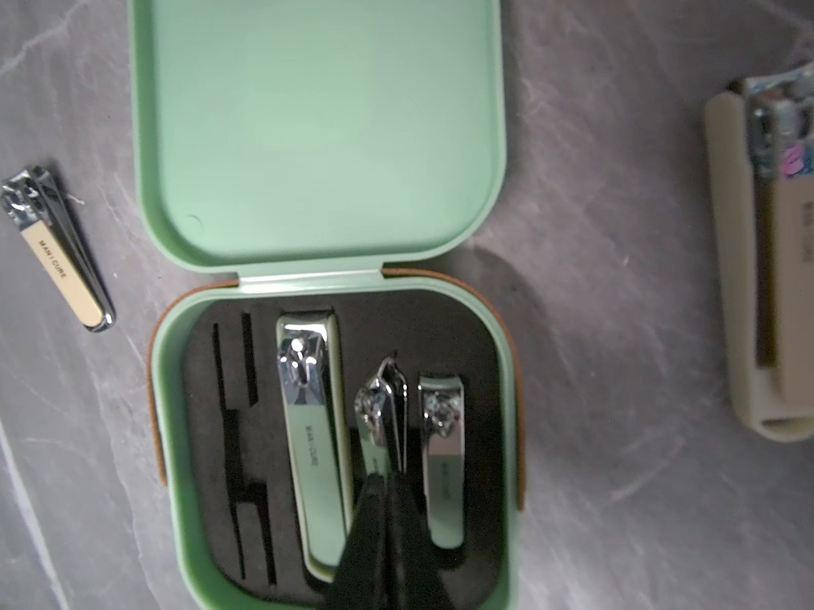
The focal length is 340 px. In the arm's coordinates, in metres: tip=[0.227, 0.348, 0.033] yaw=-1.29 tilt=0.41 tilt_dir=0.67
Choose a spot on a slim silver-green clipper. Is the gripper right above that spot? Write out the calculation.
Slim silver-green clipper: pixel (376, 413)
Spot straight below the gripper: (373, 475)
Gap right in the picture ≈ 0.001 m
Gap up in the picture ≈ 0.019 m
Picture right, in the arm's axes = (cos(yaw), sin(yaw)) = (cos(-1.29), sin(-1.29)) = (0.277, -0.961)
Picture up, in the arm's axes = (-sin(yaw), cos(yaw)) = (0.961, 0.277)
Move = gap right × picture right + gap up × picture up = 0.001 × (0.277, -0.961) + 0.019 × (0.961, 0.277) = (0.019, 0.004) m
Target = tip + move = (0.227, 0.348) + (0.019, 0.004) = (0.246, 0.352) m
Distance to move = √(0.019² + 0.004²) = 0.019 m
Lined up (within 0.02 m)? 0.019 < 0.02, so yes
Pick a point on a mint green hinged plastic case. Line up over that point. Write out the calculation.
Mint green hinged plastic case: pixel (169, 422)
Spot straight below the gripper: (373, 475)
Gap right in the picture ≈ -0.070 m
Gap up in the picture ≈ 0.010 m
Picture right, in the arm's axes = (cos(yaw), sin(yaw)) = (cos(-1.29), sin(-1.29)) = (0.277, -0.961)
Picture up, in the arm's axes = (-sin(yaw), cos(yaw)) = (0.961, 0.277)
Move = gap right × picture right + gap up × picture up = -0.070 × (0.277, -0.961) + 0.010 × (0.961, 0.277) = (-0.010, 0.070) m
Target = tip + move = (0.227, 0.348) + (-0.010, 0.070) = (0.217, 0.418) m
Distance to move = √((-0.010)² + 0.070²) = 0.071 m
Lined up before the move (within 0.02 m)? 0.071 ≥ 0.02, so no
